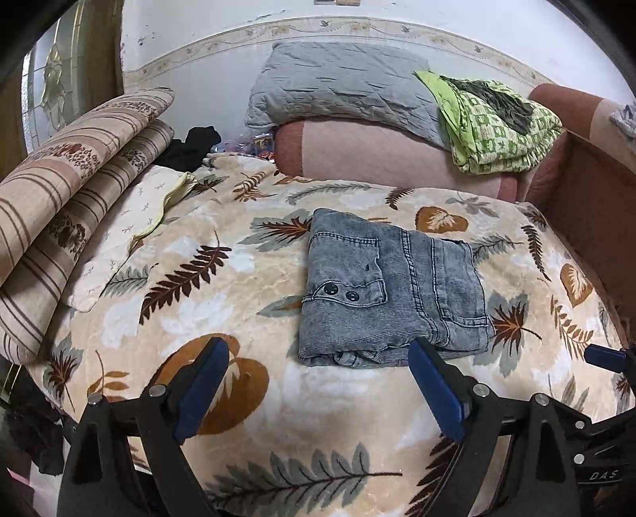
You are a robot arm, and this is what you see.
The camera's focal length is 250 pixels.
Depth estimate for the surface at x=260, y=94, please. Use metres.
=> 0.547 m
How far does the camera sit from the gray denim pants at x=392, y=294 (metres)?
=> 0.247 m
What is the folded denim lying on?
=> The folded denim is lying on a beige fabric with a leaf print.
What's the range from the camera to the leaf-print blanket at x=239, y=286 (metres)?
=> 0.318 m
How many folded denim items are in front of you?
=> There is one folded denim item.
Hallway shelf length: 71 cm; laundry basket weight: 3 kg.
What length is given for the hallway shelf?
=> 71 cm
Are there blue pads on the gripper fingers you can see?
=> Yes, the gripper fingers have blue pads.
